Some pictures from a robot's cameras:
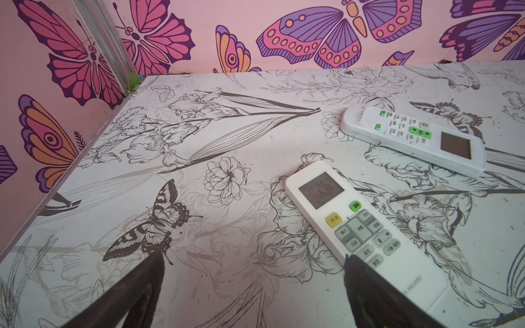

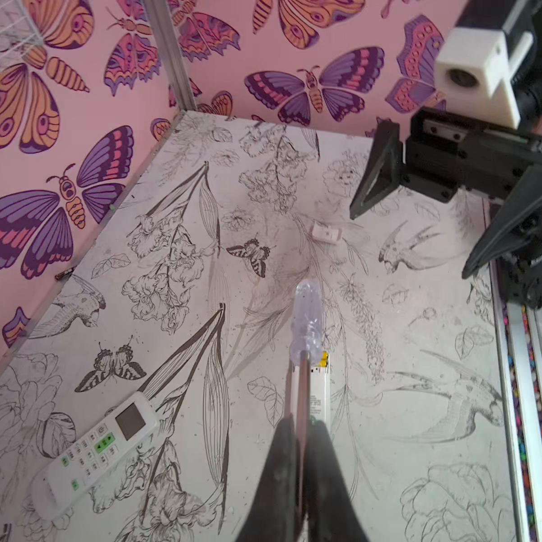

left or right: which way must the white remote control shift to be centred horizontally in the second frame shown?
right

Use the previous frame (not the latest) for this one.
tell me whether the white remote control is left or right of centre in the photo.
right

